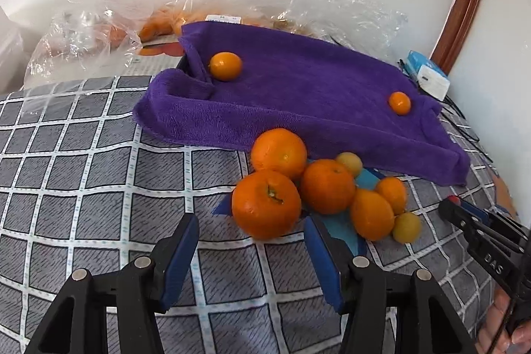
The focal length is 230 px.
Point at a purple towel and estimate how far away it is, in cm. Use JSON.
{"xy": [325, 92], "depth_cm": 25.4}
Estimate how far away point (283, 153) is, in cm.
14.8
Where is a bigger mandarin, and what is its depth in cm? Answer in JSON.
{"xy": [266, 206], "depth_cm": 11.7}
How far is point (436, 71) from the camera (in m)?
0.35
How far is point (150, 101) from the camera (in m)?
0.16
